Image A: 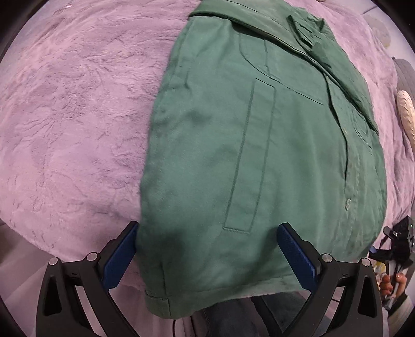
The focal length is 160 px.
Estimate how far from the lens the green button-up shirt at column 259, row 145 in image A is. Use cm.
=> Around 12.2 cm.
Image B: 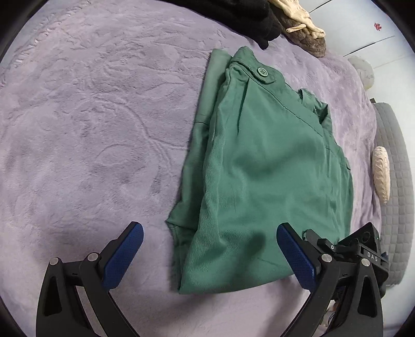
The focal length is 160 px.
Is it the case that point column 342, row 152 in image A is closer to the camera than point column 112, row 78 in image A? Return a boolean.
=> False
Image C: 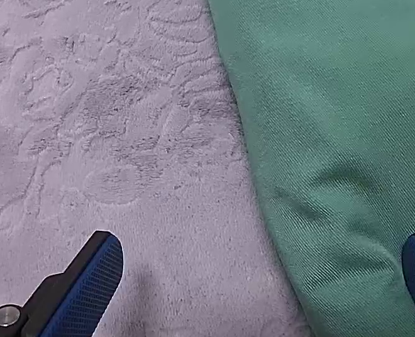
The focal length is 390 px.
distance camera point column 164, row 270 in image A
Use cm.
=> Around 9.6 cm.
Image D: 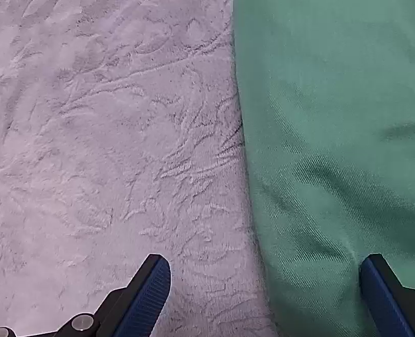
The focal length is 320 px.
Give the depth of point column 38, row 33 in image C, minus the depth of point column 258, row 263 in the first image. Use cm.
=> 4.9 cm.
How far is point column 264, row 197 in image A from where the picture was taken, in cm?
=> Around 12.0 cm.
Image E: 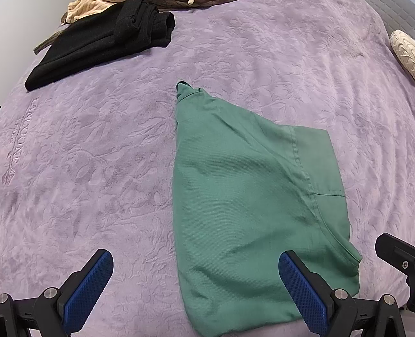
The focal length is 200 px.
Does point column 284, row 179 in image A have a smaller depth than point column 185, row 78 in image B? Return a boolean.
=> True
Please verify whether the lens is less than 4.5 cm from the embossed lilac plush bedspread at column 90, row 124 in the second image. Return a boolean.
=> False
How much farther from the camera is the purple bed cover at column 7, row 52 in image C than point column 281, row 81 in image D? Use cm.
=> 3.4 cm.
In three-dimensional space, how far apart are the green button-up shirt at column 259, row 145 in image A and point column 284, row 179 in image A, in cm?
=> Around 3.6 cm.
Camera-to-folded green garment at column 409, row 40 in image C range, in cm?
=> Around 10.5 cm.
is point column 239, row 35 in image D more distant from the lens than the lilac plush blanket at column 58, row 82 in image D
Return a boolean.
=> False
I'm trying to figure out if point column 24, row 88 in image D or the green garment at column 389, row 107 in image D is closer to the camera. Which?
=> The green garment at column 389, row 107 in image D.
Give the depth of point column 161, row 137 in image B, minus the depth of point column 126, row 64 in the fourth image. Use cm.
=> -5.9 cm.
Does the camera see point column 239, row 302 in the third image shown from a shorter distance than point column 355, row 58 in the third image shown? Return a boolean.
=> False
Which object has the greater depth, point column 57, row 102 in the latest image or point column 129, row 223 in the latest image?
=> Point column 57, row 102 in the latest image.
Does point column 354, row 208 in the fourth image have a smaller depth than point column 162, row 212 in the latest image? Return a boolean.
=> True
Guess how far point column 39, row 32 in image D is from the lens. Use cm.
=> Around 20.1 cm.
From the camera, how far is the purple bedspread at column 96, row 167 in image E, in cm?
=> Around 29.1 cm.
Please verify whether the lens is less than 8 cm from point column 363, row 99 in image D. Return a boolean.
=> False
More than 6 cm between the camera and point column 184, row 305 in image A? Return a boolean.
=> True
